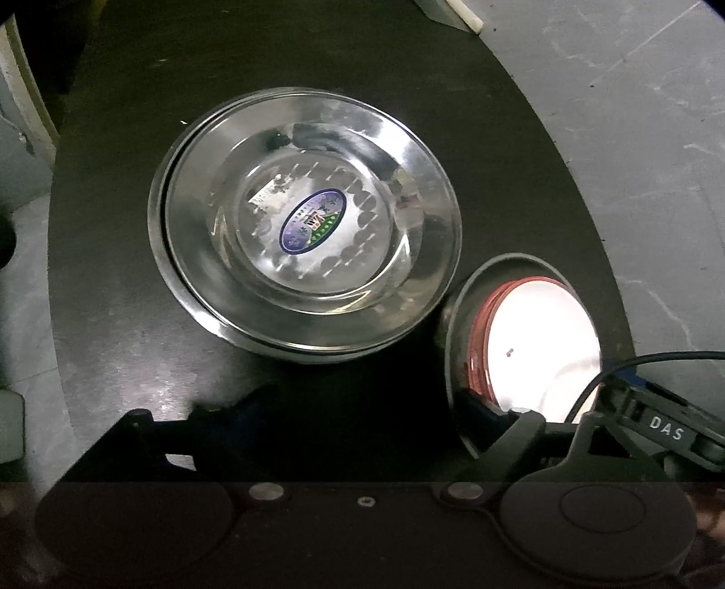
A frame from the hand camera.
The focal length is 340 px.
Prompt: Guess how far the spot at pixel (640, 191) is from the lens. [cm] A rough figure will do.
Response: 25 cm.

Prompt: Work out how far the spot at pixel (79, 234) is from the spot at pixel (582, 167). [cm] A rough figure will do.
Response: 46 cm.

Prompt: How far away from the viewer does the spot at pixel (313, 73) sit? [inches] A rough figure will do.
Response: 9 in.

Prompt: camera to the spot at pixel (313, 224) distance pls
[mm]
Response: 182 mm.

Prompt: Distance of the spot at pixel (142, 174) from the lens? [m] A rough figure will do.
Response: 0.16 m.

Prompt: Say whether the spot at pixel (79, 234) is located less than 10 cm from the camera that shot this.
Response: No.

